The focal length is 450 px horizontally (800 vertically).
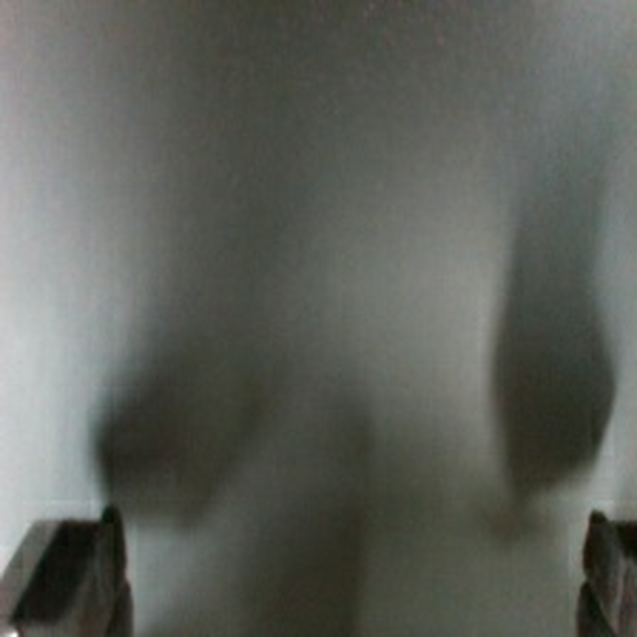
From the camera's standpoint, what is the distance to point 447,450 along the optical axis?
8.8 centimetres

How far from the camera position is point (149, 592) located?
96 millimetres

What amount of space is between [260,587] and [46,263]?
55mm

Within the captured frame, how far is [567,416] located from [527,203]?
2.9 cm

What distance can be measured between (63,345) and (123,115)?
1.07 inches

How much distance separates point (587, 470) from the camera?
9.1cm

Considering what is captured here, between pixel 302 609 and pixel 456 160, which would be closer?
pixel 456 160

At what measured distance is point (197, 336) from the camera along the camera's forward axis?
7.9 centimetres

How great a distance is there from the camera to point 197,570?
3.74 inches

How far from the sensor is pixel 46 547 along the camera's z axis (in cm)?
6.9

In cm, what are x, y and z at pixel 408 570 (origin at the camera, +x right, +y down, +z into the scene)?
(1.8, 3.1, 9.7)

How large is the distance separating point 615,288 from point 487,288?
23mm

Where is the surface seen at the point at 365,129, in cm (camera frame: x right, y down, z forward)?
(0.7, -1.6, 6.9)

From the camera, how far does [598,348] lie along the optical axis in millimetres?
83

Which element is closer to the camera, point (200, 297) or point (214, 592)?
point (200, 297)

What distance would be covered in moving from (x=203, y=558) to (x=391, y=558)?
0.130ft

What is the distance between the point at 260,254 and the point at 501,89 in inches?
1.59

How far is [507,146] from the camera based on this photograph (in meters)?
0.071

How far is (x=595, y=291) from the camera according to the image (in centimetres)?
7.9

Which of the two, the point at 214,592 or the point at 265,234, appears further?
the point at 214,592

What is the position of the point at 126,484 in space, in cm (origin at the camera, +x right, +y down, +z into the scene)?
(-3.8, 1.9, 8.7)
